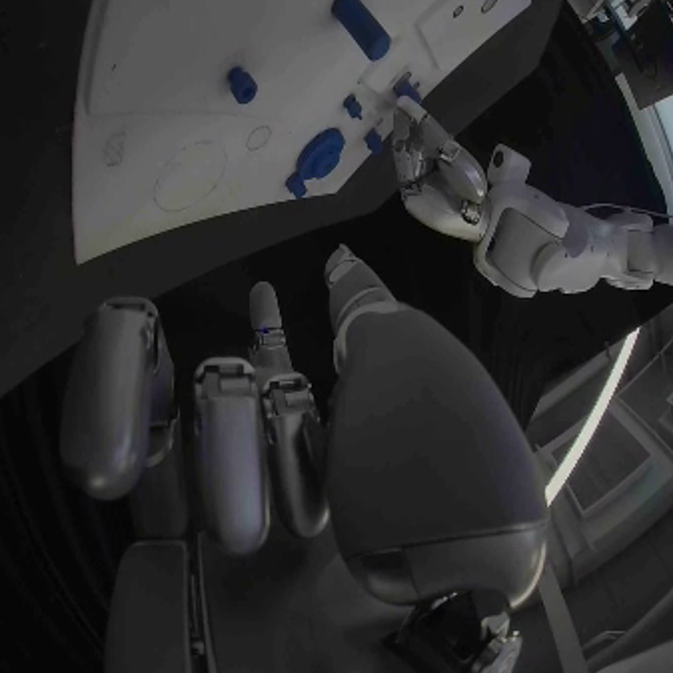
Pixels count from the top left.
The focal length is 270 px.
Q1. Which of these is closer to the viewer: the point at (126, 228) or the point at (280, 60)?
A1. the point at (280, 60)

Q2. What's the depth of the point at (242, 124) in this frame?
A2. 17.2 centimetres

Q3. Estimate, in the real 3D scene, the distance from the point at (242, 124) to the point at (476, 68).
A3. 40.1 centimetres

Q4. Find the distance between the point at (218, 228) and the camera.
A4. 28.6 centimetres

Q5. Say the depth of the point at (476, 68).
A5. 32.0 centimetres

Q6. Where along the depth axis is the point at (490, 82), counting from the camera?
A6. 40.5 centimetres

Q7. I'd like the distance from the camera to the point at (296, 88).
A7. 16.0 centimetres

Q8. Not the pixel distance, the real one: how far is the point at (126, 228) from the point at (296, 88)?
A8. 15.3 centimetres

